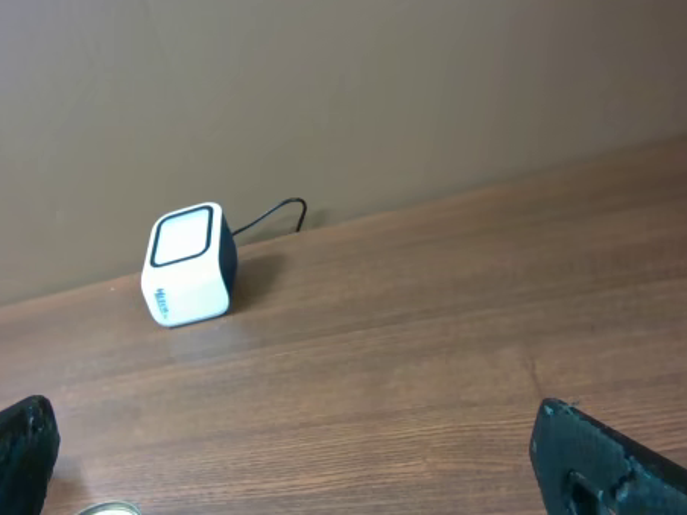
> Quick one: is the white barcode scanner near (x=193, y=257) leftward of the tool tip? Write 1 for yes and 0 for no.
1
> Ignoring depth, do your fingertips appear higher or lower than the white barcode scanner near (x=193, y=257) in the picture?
lower
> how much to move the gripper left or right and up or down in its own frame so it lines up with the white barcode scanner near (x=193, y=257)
left: 10.8 centimetres, down: 15.8 centimetres
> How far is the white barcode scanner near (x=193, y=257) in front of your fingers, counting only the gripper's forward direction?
38.6 centimetres
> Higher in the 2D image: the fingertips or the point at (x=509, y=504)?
the fingertips
